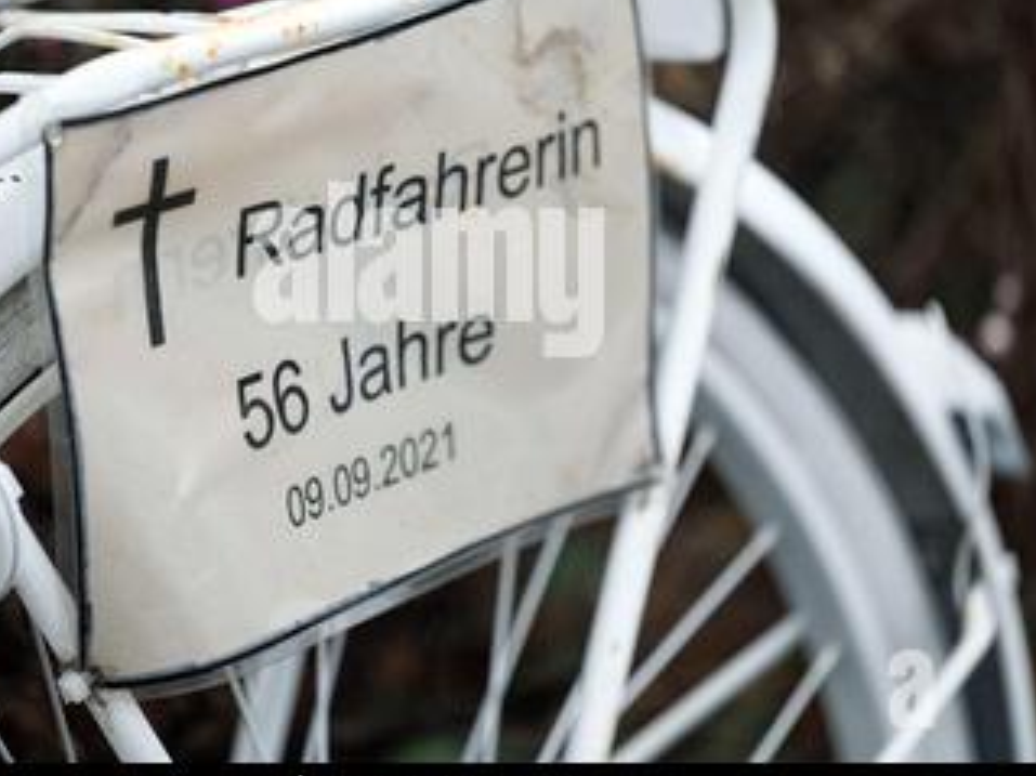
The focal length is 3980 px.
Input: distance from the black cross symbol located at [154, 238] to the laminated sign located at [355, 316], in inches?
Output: 4.5 inches
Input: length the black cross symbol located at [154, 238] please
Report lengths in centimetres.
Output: 7.1 centimetres
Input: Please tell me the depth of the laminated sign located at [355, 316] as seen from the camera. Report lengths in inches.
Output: 62.1 inches
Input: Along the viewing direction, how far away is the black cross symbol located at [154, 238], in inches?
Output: 58.9 inches
